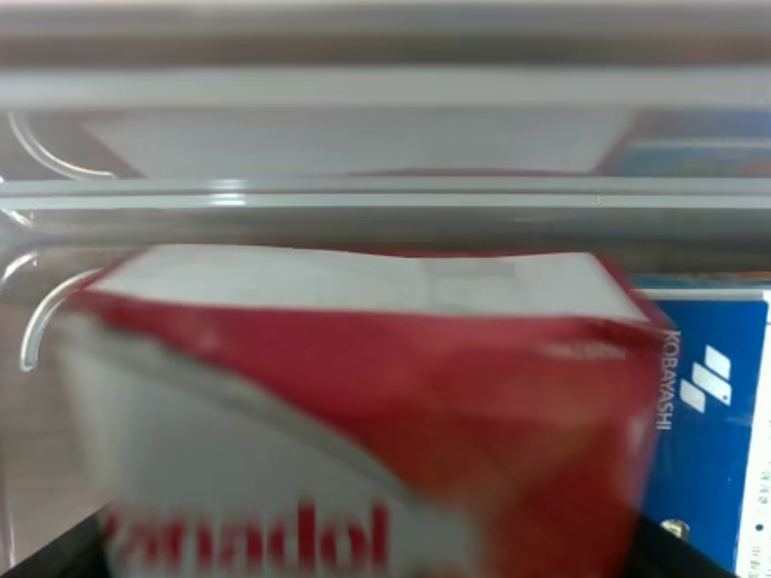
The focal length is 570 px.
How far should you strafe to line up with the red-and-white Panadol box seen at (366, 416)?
0.1 inches right
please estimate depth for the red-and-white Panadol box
2.4 inches
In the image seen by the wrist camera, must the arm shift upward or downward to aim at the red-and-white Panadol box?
Up
